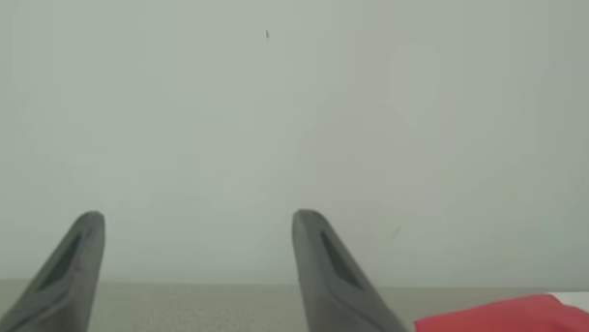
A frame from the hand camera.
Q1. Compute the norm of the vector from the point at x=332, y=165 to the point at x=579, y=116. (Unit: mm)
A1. 306 millimeters

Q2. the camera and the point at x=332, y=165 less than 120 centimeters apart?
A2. yes

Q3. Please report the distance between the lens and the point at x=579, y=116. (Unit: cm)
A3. 66.0 centimeters

